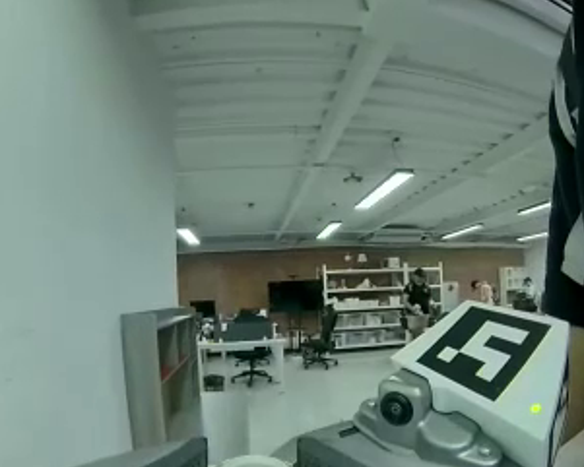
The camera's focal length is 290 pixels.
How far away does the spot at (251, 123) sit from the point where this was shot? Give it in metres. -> Roughly 2.793 metres.
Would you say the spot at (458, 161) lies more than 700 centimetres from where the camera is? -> No
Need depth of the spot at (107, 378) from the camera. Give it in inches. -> Close to 30.8 inches.
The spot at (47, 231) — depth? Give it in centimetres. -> Its depth is about 58.7 centimetres.
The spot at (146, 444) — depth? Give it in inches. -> Close to 33.5 inches.
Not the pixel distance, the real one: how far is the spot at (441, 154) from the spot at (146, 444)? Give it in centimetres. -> That's roughly 413.9 centimetres.
